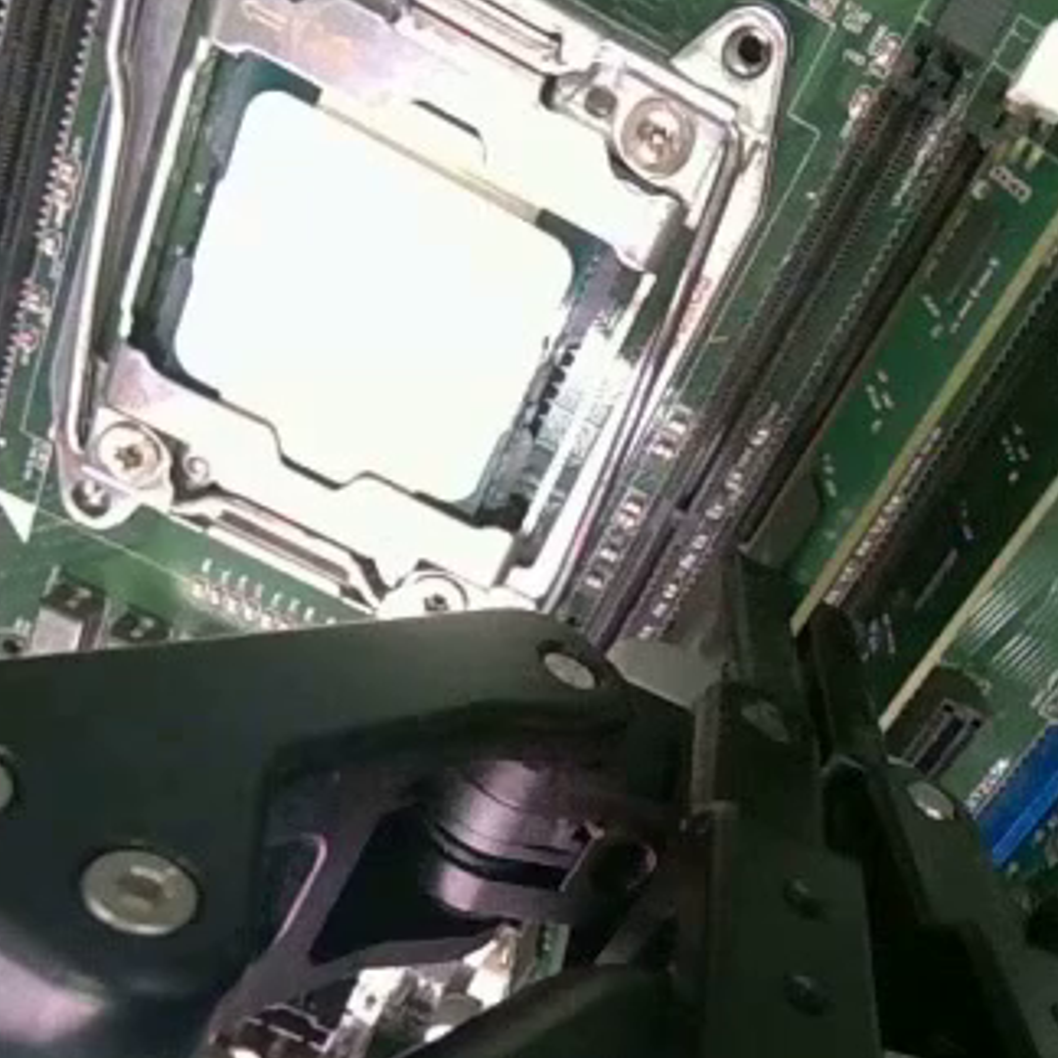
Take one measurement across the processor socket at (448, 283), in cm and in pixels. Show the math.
Physical span ≈ 7.6 cm
Endpoints: (103, 209), (694, 337)
Span in pixels = √((694 − 103)² + (337 − 209)²) = 605 px
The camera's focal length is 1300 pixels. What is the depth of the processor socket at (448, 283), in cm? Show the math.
Depth = focal length × physical span ÷ span in pixels = 1300 × 7.6 ÷ 605 = 16.3 cm
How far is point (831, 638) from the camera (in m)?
0.157
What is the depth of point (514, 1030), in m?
0.082
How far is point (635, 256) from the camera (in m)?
0.159
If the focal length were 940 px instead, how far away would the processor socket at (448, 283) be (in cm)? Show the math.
Depth = focal length × physical span ÷ span in pixels = 940 × 7.6 ÷ 605 = 11.8 cm
